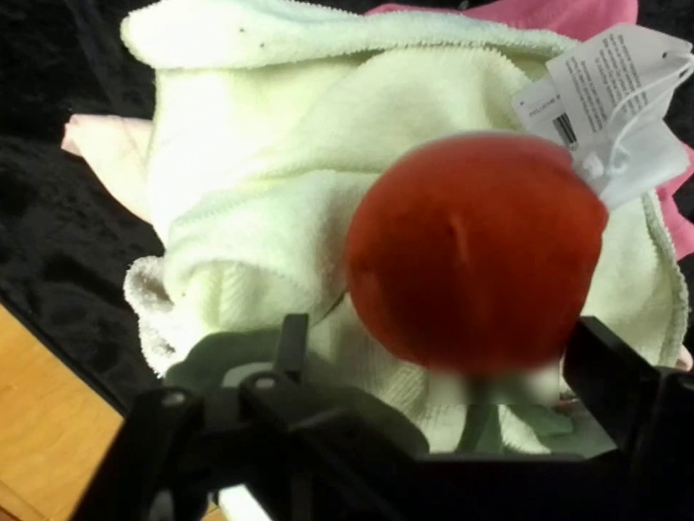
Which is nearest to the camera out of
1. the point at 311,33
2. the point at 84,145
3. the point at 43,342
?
the point at 311,33

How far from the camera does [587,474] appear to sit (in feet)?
0.303

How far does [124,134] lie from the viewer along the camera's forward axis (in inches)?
10.23

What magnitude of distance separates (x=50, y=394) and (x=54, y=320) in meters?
0.059

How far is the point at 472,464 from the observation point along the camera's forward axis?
95mm

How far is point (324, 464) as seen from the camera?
0.286ft

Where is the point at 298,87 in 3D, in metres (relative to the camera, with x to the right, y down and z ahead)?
(-0.018, -0.064, 0.196)

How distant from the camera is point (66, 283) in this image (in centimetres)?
30.8

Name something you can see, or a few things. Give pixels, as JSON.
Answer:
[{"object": "printed white tag", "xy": [609, 79]}]

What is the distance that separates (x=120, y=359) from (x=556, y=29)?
0.972 feet

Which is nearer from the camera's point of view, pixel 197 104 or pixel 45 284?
pixel 197 104

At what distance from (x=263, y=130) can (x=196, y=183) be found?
33 mm

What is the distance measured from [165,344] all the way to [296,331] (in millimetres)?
141

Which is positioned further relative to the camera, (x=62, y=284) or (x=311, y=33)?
(x=62, y=284)

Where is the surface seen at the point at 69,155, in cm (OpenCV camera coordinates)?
(-14.8, -5.6, 28.1)

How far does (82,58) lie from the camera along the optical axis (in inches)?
10.44

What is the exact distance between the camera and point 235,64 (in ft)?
0.619

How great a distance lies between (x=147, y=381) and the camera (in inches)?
12.87
